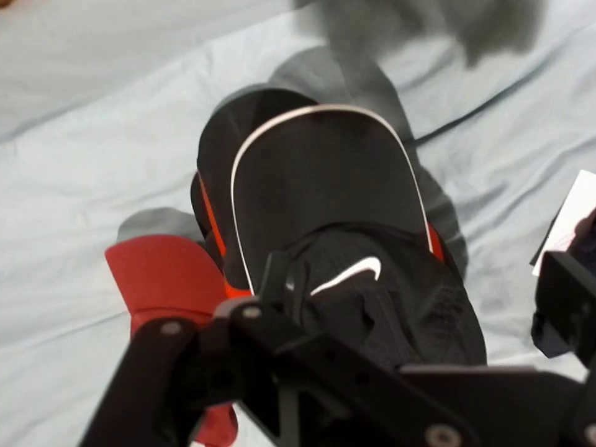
distance camera to the surface at (413, 409): 73 millimetres
distance camera to the surface at (432, 85): 347 millimetres
distance camera to the surface at (499, 296): 418 millimetres
